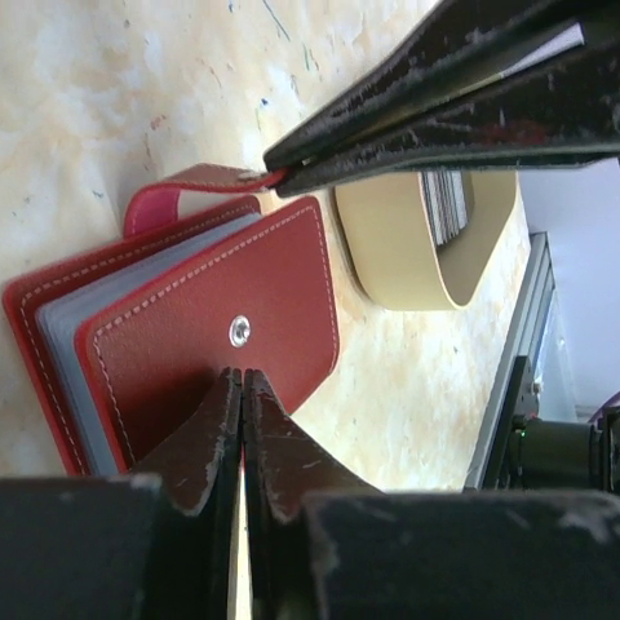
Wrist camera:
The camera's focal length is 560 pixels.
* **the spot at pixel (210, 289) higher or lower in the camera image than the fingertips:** higher
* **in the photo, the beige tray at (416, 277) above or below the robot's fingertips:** above
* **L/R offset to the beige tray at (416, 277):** right by 8 cm
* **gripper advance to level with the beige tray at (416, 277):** 9 cm
